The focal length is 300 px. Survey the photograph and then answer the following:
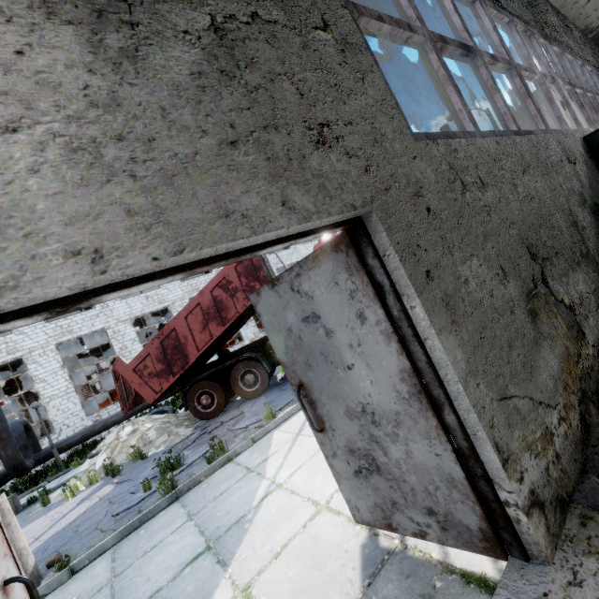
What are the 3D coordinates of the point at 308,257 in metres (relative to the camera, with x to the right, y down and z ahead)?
(0.06, -0.29, 2.09)

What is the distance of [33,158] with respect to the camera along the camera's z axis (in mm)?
918

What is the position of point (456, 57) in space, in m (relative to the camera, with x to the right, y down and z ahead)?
(1.87, -2.89, 3.58)

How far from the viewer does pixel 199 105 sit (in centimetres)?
129

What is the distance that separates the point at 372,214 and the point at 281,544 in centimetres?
313

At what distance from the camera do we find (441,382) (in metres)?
1.74

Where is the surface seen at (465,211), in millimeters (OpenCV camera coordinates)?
(1272, -677, 2293)

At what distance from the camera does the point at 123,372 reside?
31.6 feet

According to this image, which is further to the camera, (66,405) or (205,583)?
(66,405)

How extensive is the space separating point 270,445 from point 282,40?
555 centimetres

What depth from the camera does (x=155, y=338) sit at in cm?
965

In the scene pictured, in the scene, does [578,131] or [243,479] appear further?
[578,131]

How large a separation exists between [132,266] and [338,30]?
223 centimetres

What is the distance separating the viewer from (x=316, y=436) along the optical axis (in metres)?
2.59

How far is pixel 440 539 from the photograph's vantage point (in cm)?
203

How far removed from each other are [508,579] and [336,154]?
255 cm

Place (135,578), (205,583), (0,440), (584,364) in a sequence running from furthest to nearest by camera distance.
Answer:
(0,440) → (135,578) → (205,583) → (584,364)

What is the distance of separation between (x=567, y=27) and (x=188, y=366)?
52.2 ft

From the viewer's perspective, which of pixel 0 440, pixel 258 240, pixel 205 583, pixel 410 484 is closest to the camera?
pixel 258 240

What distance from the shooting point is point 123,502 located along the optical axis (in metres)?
6.14

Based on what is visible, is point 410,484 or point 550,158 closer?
point 410,484

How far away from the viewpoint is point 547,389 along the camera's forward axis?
216 centimetres

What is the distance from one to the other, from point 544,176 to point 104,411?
2423 cm
